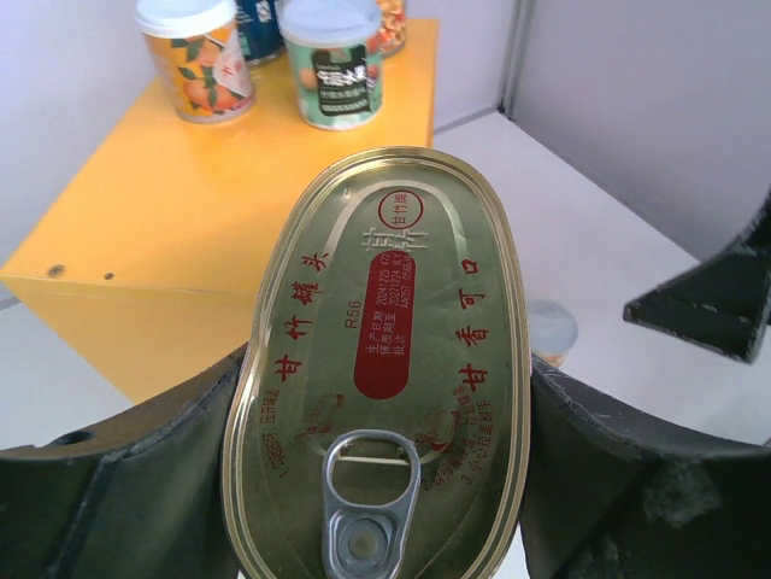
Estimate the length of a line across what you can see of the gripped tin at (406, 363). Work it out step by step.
Real size ≈ 7.0 cm
Endpoints: (245, 363), (529, 363)
Size in pixels = 529 − 245 = 284 px
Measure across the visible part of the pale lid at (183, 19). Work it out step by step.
Real size ≈ 6.0 cm
Endpoints: (136, 19), (230, 19)
Size in pixels = 230 − 136 = 94 px
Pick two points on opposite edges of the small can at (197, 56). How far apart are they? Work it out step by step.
Real size ≈ 6.0 cm
Endpoints: (156, 66), (240, 47)
Size in pixels = √((240 − 156)² + (66 − 47)²) = 86 px
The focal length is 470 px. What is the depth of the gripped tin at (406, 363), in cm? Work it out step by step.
Distance = focal length × real size ÷ size in pixels = 470 × 7.0 ÷ 284 = 11.6 cm
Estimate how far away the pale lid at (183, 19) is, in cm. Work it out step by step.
Distance = focal length × real size ÷ size in pixels = 470 × 6.0 ÷ 94 = 30.0 cm
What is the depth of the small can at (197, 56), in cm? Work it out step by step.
Distance = focal length × real size ÷ size in pixels = 470 × 6.0 ÷ 86 = 32.8 cm
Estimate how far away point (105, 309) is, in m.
0.281
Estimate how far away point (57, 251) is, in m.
0.278
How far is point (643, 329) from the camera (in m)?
0.637
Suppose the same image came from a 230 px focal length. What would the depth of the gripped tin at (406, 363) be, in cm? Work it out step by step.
Distance = focal length × real size ÷ size in pixels = 230 × 7.0 ÷ 284 = 5.7 cm
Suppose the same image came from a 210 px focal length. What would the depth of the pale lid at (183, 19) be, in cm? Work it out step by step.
Distance = focal length × real size ÷ size in pixels = 210 × 6.0 ÷ 94 = 13.4 cm
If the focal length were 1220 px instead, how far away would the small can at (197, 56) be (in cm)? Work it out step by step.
Distance = focal length × real size ÷ size in pixels = 1220 × 6.0 ÷ 86 = 85.1 cm
